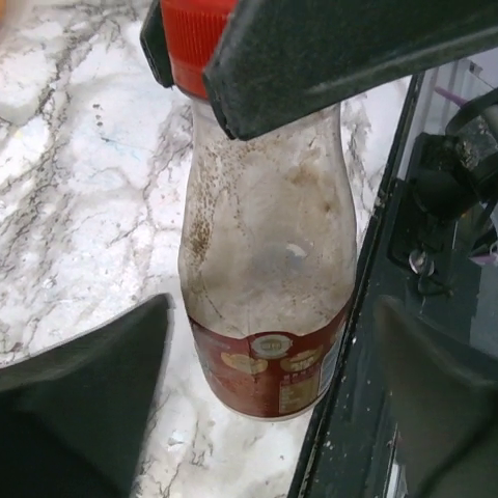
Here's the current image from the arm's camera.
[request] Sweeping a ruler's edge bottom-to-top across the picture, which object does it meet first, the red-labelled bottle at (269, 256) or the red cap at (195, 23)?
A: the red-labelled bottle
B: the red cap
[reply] A
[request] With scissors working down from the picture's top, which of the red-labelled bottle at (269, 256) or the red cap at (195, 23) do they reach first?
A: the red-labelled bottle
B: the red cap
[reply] B
